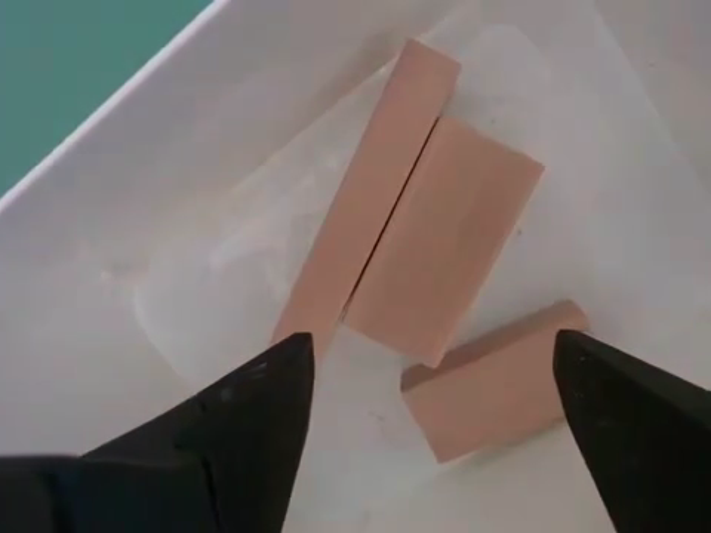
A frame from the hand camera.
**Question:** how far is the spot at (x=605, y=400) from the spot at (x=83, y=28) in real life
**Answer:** Measured in 3D, the distance from the spot at (x=83, y=28) to the spot at (x=605, y=400) is 17.3 cm.

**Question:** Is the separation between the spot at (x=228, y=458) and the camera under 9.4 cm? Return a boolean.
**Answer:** True

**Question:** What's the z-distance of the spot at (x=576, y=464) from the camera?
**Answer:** The depth of the spot at (x=576, y=464) is 16.5 cm.

